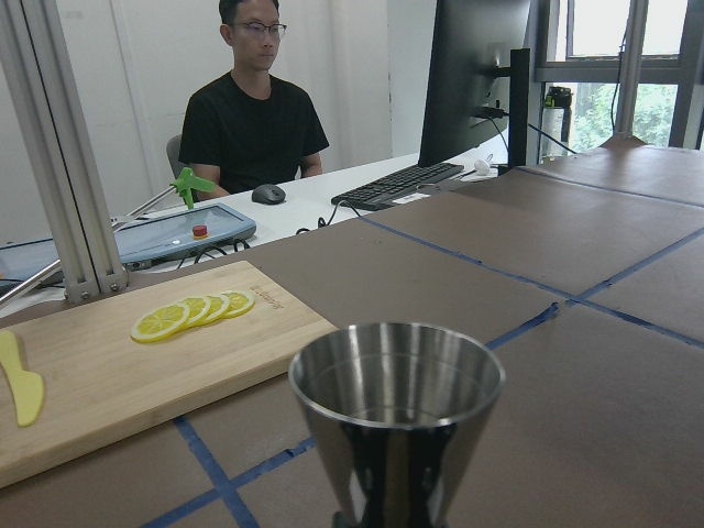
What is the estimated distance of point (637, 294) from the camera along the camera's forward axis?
544 millimetres

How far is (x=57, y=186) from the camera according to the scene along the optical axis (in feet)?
1.821

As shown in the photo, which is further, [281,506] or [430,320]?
[430,320]

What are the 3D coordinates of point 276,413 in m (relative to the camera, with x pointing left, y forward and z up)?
(0.060, 0.404, -0.116)

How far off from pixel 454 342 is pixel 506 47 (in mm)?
1091

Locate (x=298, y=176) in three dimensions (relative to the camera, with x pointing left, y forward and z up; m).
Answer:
(0.202, 1.912, 0.338)

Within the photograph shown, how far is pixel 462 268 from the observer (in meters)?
0.633

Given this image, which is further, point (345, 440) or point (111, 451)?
point (111, 451)

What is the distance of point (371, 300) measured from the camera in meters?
0.571

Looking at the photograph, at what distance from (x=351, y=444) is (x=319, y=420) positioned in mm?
14

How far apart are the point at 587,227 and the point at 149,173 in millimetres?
2218

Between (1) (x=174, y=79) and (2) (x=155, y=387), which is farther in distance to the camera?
(1) (x=174, y=79)

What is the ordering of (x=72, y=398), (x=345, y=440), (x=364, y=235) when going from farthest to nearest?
(x=364, y=235), (x=72, y=398), (x=345, y=440)

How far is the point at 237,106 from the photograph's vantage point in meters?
1.687

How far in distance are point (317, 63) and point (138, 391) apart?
96.23 inches

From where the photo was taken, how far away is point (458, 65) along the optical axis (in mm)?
965

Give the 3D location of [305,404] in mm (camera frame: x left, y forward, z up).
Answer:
(17, 189, -51)

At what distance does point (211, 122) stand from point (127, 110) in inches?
36.20

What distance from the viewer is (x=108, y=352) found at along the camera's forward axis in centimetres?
47.1

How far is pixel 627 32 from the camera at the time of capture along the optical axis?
3.757ft

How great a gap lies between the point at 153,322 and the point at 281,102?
140.0 centimetres

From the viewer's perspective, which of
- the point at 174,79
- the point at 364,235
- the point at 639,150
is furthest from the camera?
the point at 174,79

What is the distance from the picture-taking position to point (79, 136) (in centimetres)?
55.6
